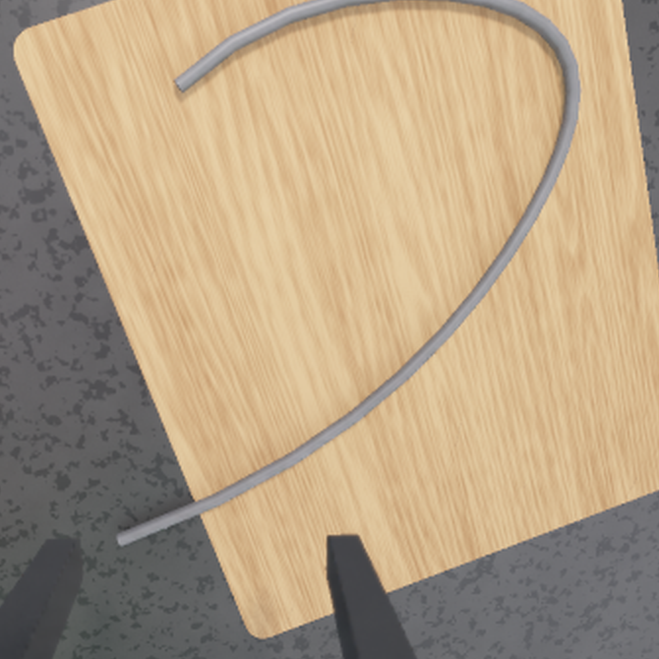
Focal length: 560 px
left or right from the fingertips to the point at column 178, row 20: left
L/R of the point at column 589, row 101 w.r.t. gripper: right
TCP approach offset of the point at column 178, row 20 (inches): 4
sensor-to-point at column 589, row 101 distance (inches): 9
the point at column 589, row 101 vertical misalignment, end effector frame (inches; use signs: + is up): 5
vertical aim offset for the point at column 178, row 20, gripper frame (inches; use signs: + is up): 6
